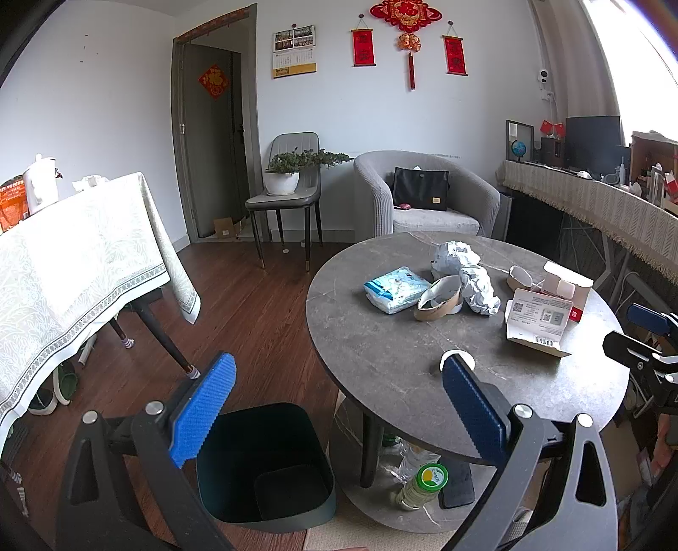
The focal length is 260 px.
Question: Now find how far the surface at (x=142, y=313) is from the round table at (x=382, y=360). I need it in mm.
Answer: Approximately 704 millimeters

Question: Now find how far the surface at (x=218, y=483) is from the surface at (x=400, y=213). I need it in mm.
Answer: Approximately 1270 millimeters

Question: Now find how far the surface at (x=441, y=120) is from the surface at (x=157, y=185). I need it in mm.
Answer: Approximately 2213 millimeters

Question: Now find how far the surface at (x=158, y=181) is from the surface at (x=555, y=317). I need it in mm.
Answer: Approximately 2430 millimeters

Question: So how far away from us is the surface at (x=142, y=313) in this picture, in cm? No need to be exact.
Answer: Approximately 59 centimeters

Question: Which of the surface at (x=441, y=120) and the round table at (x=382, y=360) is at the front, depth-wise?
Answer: The round table at (x=382, y=360)

